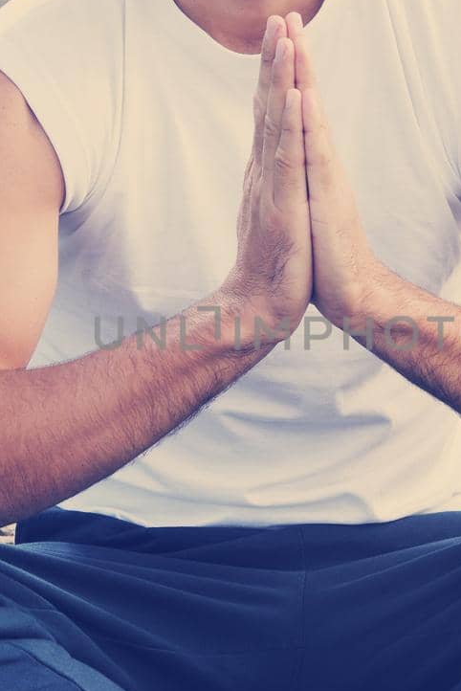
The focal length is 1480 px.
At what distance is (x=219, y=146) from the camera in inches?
82.2

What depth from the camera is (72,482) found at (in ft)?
6.07

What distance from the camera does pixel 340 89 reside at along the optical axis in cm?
209

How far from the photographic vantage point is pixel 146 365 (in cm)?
184

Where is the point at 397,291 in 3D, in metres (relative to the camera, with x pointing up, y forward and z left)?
(0.07, 1.89, -0.21)

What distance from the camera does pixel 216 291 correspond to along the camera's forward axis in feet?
6.28

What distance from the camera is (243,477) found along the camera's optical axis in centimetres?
211

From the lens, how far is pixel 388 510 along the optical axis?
2119mm

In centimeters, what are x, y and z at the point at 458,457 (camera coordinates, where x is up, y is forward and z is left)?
(-17, 225, -35)

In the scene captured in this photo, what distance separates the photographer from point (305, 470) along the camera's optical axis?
211 cm

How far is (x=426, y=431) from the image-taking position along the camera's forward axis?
218 centimetres

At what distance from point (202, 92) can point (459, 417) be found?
0.65m

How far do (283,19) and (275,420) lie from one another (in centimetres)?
57

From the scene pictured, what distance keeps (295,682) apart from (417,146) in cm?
75

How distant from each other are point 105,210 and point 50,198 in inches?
3.6

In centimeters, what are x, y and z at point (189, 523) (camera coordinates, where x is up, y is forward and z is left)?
(-25, 211, 6)

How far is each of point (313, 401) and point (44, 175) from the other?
1.60 ft

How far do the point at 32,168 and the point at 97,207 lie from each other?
12cm
